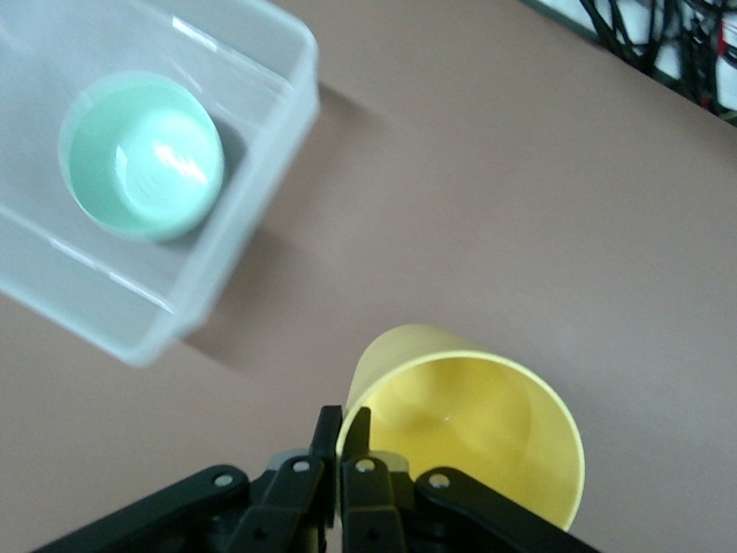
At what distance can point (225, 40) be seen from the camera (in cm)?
36.1

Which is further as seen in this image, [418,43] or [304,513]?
[418,43]

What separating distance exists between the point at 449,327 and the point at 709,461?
0.825ft

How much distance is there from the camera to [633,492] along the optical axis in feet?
1.252

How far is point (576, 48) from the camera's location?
0.366 metres

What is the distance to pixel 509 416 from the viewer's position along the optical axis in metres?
0.187

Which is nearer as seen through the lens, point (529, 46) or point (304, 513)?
point (304, 513)

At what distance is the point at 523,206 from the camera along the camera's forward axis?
14.62 inches

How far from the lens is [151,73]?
0.371m

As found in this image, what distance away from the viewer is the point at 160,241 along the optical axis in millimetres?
377

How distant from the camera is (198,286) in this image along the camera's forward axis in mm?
323

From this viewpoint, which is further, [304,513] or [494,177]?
[494,177]

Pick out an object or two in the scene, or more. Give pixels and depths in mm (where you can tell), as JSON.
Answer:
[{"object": "cup", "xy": [484, 433], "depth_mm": 197}, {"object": "clear box", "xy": [220, 266]}]

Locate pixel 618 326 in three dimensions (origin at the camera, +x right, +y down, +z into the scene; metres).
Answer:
(0.209, 0.038, 0.375)

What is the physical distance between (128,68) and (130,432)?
0.310 m

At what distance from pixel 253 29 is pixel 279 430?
31.2cm

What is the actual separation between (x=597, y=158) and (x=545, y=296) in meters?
0.123

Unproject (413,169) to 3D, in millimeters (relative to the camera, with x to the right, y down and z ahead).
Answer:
(35, -93, 371)
